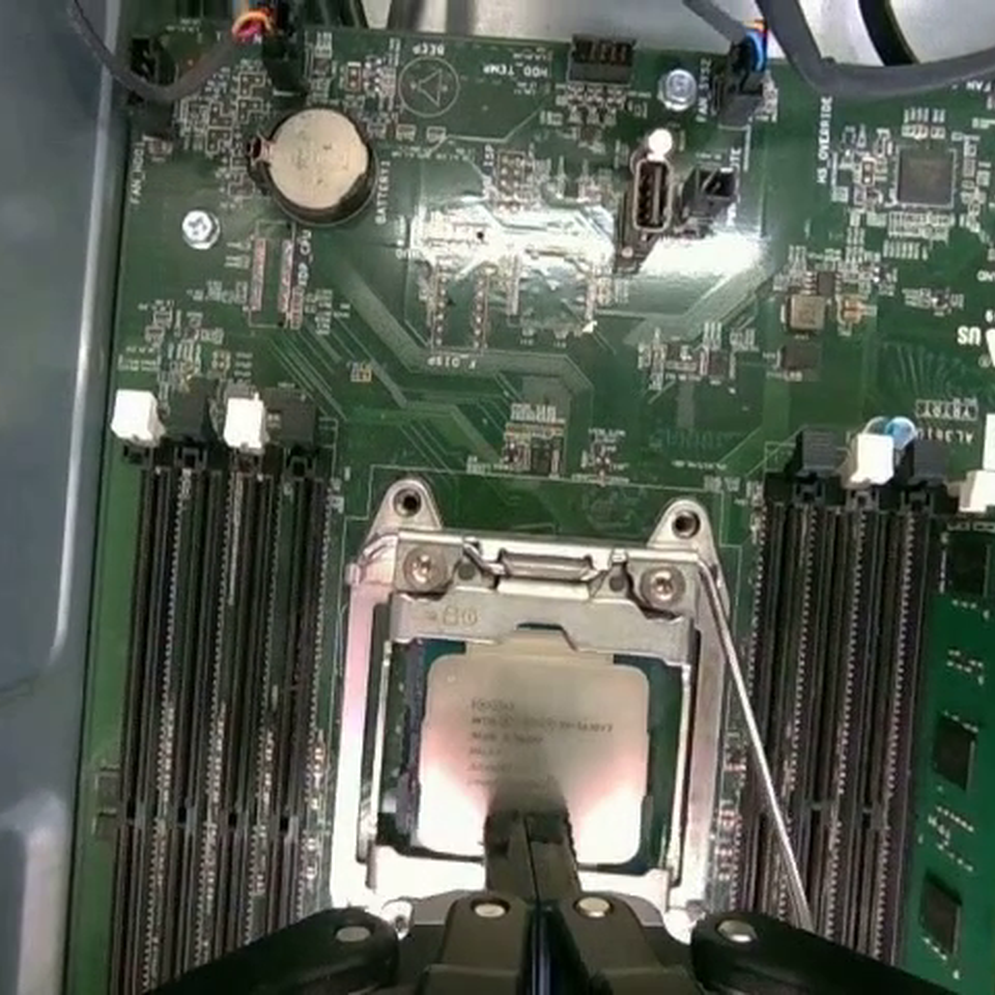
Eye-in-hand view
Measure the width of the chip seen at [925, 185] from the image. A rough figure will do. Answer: 1 centimeter
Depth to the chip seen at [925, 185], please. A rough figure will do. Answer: 17 centimeters
